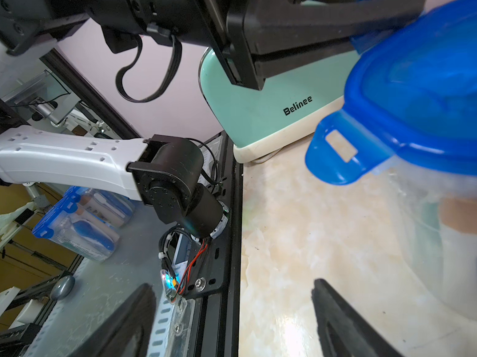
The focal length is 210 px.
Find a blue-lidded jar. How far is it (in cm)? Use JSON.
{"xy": [434, 120], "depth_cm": 7.4}
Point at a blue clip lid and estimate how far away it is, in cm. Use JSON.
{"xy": [440, 88], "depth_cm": 7.9}
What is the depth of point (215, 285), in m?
0.250
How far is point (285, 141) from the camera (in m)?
0.347
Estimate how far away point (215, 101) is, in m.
0.335
